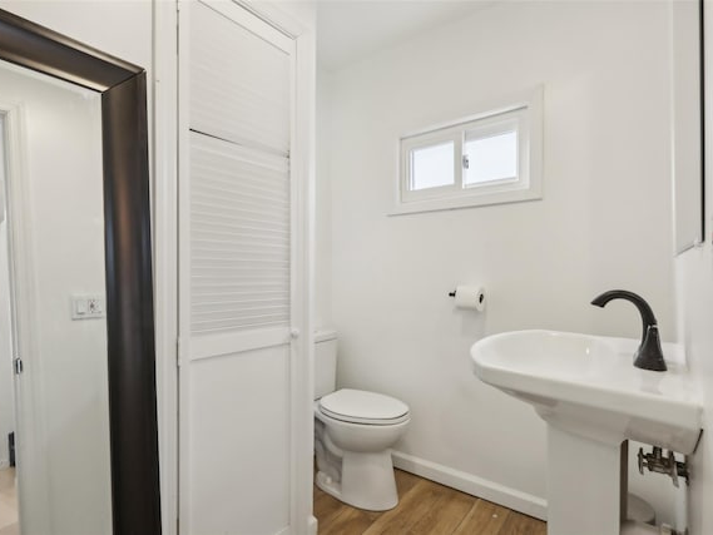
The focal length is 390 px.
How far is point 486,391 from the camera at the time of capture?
1.91 m

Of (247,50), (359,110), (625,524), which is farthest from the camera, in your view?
(359,110)

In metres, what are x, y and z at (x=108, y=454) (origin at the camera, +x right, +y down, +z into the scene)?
(-0.68, 0.51, 1.08)

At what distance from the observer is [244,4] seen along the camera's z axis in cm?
138

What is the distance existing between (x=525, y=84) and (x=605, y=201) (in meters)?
0.67

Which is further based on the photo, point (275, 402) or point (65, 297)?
point (275, 402)

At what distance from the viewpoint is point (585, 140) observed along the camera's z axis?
5.50 ft

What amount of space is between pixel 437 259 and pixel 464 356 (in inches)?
20.5

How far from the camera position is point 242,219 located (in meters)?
1.41

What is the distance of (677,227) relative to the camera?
1154 mm

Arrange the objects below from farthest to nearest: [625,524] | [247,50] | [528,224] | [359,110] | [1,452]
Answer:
[359,110] → [528,224] → [247,50] → [625,524] → [1,452]

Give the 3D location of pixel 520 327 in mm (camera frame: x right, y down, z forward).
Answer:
(779, 285, 1832)

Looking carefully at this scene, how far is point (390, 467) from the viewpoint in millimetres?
1929

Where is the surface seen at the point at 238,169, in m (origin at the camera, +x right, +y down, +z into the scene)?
(-0.42, -0.35, 1.40)

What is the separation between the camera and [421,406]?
7.09 feet

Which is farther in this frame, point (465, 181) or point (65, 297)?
point (465, 181)

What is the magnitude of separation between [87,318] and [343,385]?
1699 mm

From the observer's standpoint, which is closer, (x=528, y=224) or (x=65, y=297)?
(x=65, y=297)

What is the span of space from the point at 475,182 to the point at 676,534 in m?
1.58

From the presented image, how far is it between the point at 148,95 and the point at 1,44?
322 mm

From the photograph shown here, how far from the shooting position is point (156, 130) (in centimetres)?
116

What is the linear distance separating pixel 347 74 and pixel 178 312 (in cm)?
192

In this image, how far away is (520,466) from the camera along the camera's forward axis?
71.5 inches
